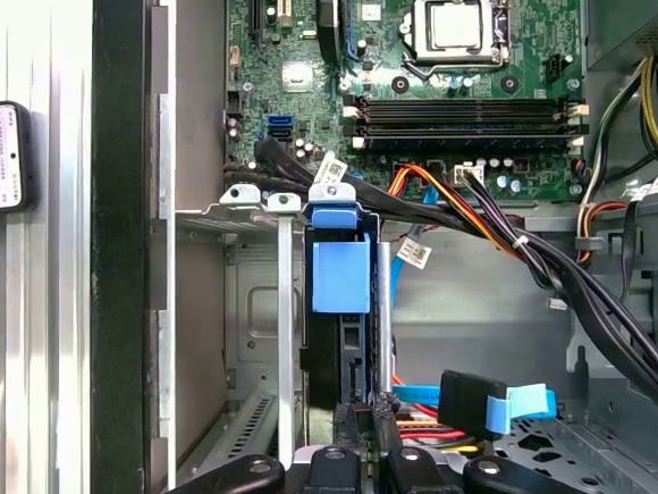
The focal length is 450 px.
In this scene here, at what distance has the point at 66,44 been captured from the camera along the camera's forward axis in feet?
1.100

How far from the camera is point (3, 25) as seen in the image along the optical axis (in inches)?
13.29

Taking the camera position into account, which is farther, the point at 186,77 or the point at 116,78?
the point at 186,77

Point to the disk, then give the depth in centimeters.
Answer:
(343, 274), 16.5 centimeters

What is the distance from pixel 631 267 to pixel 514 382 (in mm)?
123

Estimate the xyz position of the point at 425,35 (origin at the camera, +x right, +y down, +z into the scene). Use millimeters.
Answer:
(66, -144, 304)

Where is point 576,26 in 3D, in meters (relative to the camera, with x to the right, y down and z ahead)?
(0.172, -0.153, 0.305)

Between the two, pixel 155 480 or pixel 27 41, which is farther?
pixel 27 41

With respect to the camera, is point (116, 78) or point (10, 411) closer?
point (116, 78)

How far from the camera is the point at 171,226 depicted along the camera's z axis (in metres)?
0.158

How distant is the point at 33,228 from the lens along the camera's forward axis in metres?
0.334

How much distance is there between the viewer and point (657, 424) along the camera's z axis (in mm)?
237

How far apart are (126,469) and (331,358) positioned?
0.079 meters

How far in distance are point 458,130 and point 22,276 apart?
0.331m

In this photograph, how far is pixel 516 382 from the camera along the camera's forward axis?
31.8 centimetres

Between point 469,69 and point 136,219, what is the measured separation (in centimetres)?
24.9

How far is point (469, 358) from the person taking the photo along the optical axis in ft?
1.046

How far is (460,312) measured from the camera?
0.320 metres
